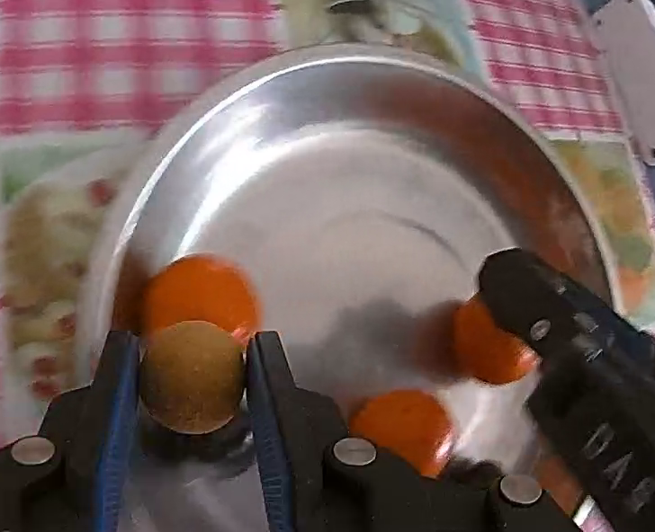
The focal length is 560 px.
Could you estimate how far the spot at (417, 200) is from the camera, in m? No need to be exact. 0.24
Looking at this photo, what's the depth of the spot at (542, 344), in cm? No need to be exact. 15
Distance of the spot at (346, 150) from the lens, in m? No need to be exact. 0.23
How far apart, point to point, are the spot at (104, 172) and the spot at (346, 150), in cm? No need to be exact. 10
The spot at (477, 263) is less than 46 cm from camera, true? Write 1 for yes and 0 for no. 1
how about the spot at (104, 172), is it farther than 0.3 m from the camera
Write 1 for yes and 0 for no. 0
